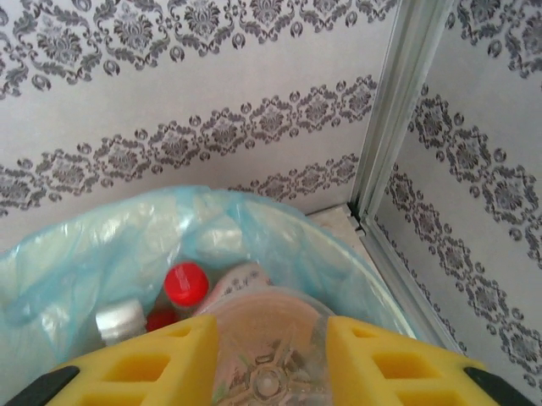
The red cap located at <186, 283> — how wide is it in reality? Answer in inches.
Something like 1.3 inches.
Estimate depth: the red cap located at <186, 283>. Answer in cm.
Approximately 23.5 centimeters.
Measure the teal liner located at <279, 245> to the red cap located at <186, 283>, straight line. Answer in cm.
Somewhere around 7.3 centimeters.
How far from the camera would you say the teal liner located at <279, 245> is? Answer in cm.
Maybe 22.0 centimeters.
